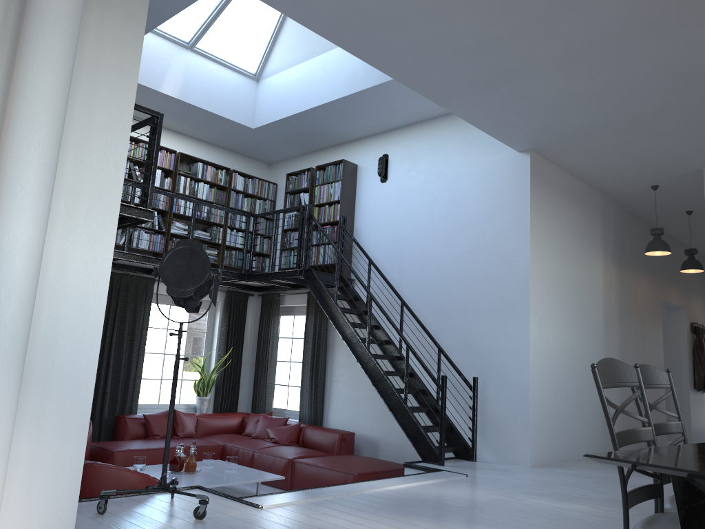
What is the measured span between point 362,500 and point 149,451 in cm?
374

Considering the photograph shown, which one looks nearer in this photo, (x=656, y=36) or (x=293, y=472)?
(x=656, y=36)

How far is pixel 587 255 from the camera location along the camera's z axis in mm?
7572

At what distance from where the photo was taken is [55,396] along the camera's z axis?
9.43 ft

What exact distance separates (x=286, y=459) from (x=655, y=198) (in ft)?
18.0

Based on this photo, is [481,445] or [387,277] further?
[387,277]

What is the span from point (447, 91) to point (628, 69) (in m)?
1.46

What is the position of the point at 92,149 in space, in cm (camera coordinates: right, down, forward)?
(-133, -46, 312)

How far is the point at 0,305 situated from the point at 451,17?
3.34 metres

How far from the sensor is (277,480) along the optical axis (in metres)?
6.80

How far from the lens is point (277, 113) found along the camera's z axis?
321 inches

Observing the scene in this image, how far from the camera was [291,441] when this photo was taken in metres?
7.62

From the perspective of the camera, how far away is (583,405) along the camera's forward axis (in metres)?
7.07

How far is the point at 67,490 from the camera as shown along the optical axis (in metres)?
2.88

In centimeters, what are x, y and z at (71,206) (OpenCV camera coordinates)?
(-139, -17, 301)

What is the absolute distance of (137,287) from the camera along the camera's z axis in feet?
26.3

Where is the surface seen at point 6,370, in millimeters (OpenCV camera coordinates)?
(-1398, 526, 2466)

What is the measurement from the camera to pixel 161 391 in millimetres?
8379

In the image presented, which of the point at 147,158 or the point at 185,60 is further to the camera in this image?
the point at 185,60

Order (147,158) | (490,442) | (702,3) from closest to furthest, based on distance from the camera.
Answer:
1. (702,3)
2. (147,158)
3. (490,442)

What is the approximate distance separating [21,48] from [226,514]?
264 centimetres

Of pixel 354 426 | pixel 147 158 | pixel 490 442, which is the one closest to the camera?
pixel 147 158

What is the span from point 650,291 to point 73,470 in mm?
8545
